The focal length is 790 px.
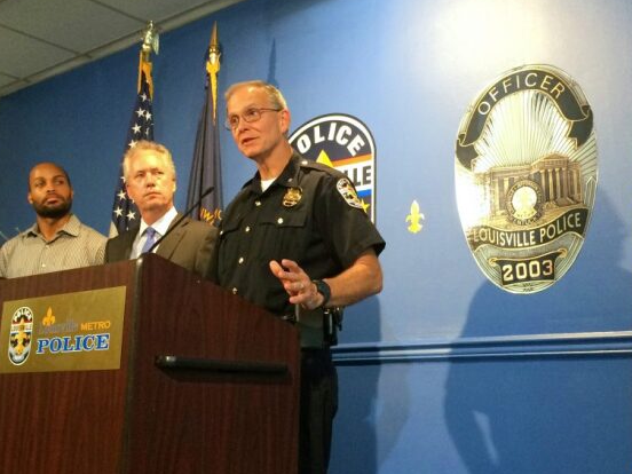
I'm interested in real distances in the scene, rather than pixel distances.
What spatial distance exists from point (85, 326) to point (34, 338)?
172mm

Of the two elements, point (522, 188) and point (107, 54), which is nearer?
point (522, 188)

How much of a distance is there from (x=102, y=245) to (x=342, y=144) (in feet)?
3.32

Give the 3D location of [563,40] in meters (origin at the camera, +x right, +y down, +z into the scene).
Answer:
(0.82, -0.65, 2.54)

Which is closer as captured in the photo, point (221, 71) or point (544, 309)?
point (544, 309)

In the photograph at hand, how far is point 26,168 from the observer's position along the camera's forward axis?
4.74 m

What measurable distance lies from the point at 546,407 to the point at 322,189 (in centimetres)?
108

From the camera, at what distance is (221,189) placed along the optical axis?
3.53 m

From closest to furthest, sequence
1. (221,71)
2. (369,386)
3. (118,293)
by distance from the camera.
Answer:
1. (118,293)
2. (369,386)
3. (221,71)

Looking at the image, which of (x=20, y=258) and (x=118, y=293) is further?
(x=20, y=258)

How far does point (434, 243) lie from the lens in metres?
2.80

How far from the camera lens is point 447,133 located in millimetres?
2823

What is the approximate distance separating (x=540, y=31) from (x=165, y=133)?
203 centimetres

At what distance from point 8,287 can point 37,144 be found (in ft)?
10.7

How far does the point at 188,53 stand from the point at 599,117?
2.20m

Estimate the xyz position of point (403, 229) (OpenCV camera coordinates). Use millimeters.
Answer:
(327, -28, 2909)

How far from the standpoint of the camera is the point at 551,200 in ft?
8.18

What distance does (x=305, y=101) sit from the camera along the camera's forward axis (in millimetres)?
3369

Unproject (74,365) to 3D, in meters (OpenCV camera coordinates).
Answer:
(-0.43, 0.23, 1.42)

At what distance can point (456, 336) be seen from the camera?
2678mm

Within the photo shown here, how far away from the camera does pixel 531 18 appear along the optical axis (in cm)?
263

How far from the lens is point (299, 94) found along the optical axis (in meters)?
3.40

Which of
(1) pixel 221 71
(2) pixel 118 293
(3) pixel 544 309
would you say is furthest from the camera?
(1) pixel 221 71
